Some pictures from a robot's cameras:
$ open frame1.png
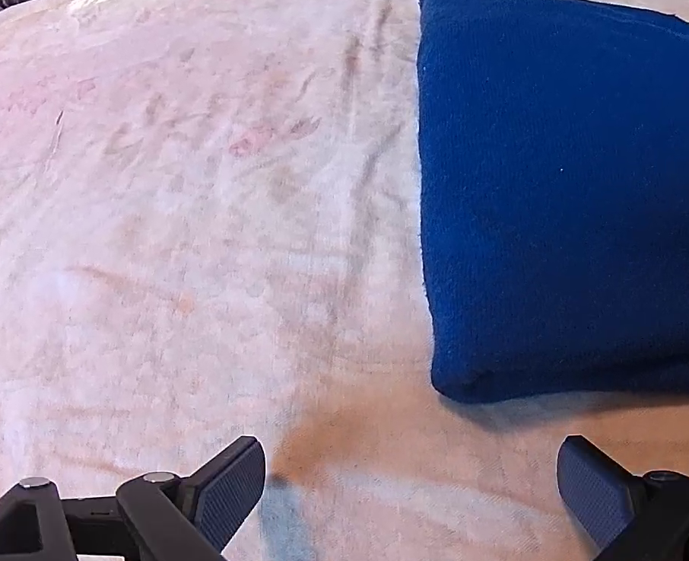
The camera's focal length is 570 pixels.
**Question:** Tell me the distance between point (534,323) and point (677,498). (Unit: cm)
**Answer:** 8.0

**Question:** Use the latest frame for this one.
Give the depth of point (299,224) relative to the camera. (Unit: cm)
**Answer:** 24.1

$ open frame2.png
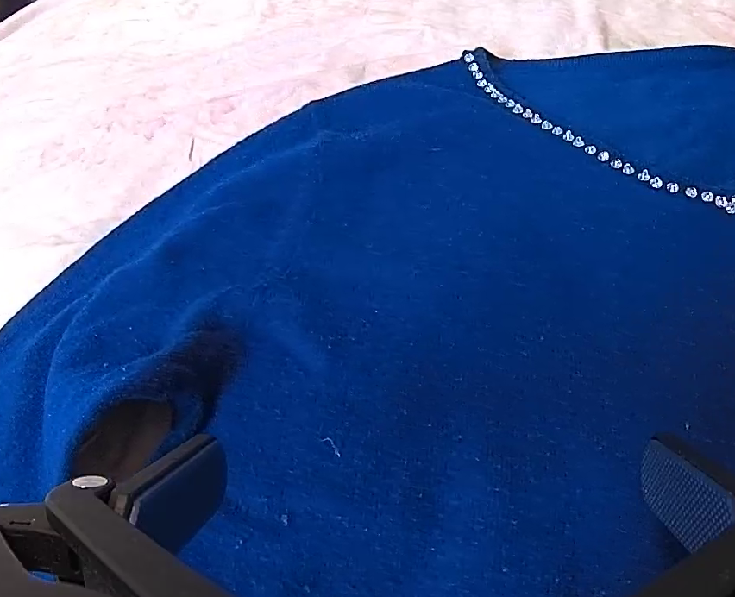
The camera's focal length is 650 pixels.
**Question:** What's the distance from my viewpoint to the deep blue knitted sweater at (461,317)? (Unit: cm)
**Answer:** 21.8

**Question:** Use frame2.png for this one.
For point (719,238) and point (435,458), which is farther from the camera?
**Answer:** point (719,238)

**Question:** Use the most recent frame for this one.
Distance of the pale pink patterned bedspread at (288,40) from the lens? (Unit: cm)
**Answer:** 40.9

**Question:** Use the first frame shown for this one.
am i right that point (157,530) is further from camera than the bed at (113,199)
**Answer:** nope

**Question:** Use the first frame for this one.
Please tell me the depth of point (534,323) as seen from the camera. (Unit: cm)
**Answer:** 15.8

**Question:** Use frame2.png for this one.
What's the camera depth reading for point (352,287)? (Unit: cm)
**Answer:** 23.8

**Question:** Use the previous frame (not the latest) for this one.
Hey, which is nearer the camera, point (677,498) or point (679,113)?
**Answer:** point (677,498)

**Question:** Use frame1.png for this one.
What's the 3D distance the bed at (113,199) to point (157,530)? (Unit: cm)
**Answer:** 23.1

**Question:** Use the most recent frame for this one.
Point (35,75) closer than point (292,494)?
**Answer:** nope

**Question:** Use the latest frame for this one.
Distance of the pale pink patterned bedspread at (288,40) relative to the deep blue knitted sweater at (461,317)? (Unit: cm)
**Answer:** 27.5

